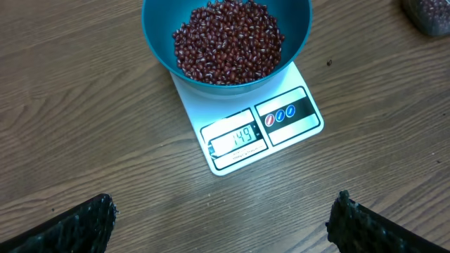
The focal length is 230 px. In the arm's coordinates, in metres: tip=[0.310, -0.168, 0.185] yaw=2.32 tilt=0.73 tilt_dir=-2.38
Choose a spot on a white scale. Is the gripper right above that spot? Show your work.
White scale: at (285, 133)
Where the gripper would land: (226, 196)
Offset right in the image ≈ 0.072 m
Offset up in the image ≈ 0.075 m
Image right, in the arm's axes = (cos(yaw), sin(yaw)) = (cos(2.32), sin(2.32)) = (-0.681, 0.732)
Image up, in the arm's axes = (-sin(yaw), cos(yaw)) = (-0.732, -0.681)
Move = offset right × image right + offset up × image up = 0.072 × (-0.681, 0.732) + 0.075 × (-0.732, -0.681) = (-0.104, 0.002) m
Target = tip + move = (0.310, -0.168) + (-0.104, 0.002) = (0.206, -0.166) m
Length of the move = √((-0.104)² + 0.002²) = 0.104 m
Lined up (within 0.02 m)? 0.104 ≥ 0.02, so no
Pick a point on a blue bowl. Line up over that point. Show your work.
Blue bowl: at (158, 29)
Where the gripper would land: (226, 196)
Offset right in the image ≈ -0.075 m
Offset up in the image ≈ 0.175 m
Image right, in the arm's axes = (cos(yaw), sin(yaw)) = (cos(2.32), sin(2.32)) = (-0.681, 0.732)
Image up, in the arm's axes = (-sin(yaw), cos(yaw)) = (-0.732, -0.681)
Move = offset right × image right + offset up × image up = -0.075 × (-0.681, 0.732) + 0.175 × (-0.732, -0.681) = (-0.077, -0.174) m
Target = tip + move = (0.310, -0.168) + (-0.077, -0.174) = (0.233, -0.342) m
Length of the move = √((-0.077)² + (-0.174)²) = 0.190 m
Lined up already (within 0.02 m)? 0.190 ≥ 0.02, so no
